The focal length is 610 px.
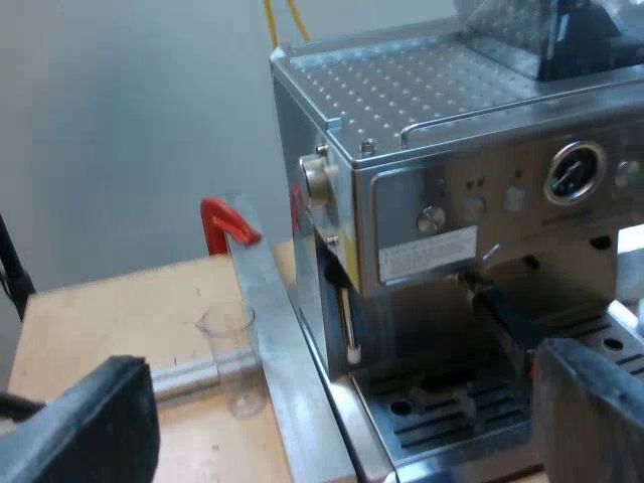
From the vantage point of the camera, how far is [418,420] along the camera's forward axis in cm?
53.6

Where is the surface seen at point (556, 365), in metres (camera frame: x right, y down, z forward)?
(0.040, 0.019, 0.107)

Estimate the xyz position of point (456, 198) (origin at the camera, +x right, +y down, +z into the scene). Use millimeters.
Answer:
(80, -37, 388)

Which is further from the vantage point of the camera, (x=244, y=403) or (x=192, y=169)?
(x=192, y=169)

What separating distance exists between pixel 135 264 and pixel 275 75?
0.978 m

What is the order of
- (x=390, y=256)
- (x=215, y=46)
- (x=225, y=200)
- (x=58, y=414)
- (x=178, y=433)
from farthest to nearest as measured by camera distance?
(x=215, y=46)
(x=225, y=200)
(x=178, y=433)
(x=390, y=256)
(x=58, y=414)

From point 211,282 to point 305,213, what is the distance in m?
0.338

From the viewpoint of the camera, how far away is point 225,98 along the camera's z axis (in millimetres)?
1302

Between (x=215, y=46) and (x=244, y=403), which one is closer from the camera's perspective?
(x=244, y=403)

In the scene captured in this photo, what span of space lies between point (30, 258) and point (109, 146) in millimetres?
296

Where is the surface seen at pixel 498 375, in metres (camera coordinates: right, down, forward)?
(0.157, 0.111, 0.573)

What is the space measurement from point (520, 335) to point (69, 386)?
1.685ft

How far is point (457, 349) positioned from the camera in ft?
1.986

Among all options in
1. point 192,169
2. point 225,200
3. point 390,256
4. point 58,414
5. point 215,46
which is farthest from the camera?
point 192,169

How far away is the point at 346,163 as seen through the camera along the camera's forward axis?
369 mm

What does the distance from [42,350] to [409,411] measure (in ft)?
1.525

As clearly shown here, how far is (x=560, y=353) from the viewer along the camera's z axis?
0.108 m

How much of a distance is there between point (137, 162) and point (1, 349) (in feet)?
1.510

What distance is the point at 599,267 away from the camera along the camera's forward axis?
2.033ft

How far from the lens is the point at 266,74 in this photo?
1.305 m

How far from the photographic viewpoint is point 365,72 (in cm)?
49.1

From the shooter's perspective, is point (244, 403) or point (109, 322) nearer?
point (244, 403)

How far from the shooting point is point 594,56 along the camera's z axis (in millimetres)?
438
